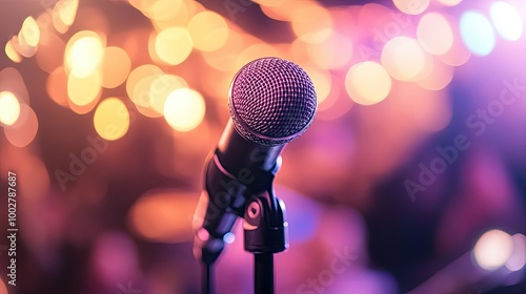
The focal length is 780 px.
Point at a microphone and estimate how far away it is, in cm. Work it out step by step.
Pixel: (251, 150)
Opposite edges: (207, 264), (285, 60)
Span in the image = √((285 − 207)² + (264 − 60)²) = 218 px
True span ≈ 13.1 cm
Distance from the camera = focal length × true span / span in the image = 780 × 13.1 / 218 = 46.9 cm
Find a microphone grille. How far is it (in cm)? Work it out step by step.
Pixel: (271, 101)
Opposite edges: (256, 142), (287, 61)
Span in the image = √((287 − 256)² + (142 − 61)²) = 87 px
True span ≈ 5.1 cm
Distance from the camera = focal length × true span / span in the image = 780 × 5.1 / 87 = 45.7 cm
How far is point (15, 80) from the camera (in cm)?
70.6
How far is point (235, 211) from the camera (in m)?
0.50
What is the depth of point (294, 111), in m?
0.45
